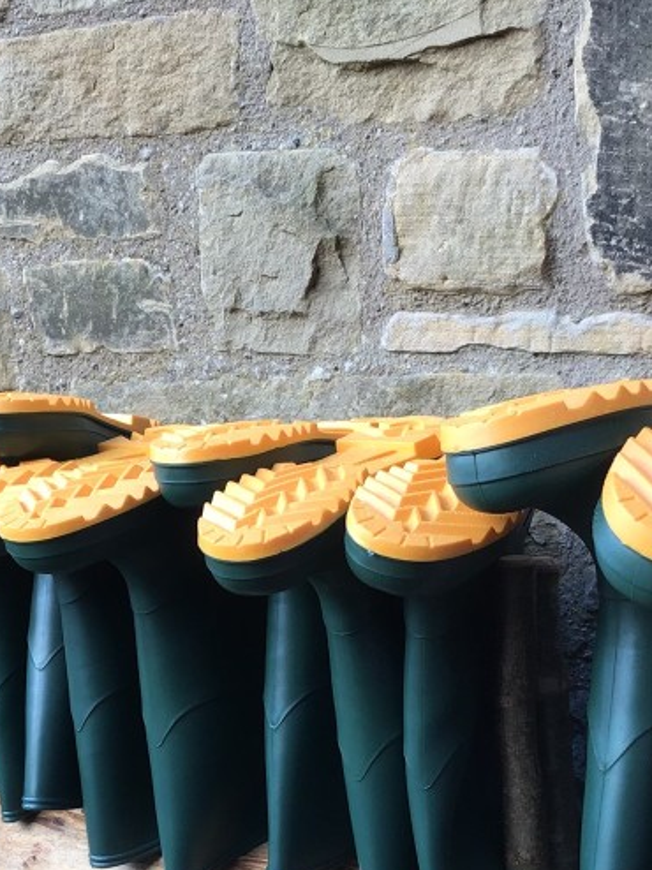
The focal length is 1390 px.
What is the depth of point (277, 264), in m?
1.245
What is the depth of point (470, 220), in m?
1.135
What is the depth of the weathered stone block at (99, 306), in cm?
138.3
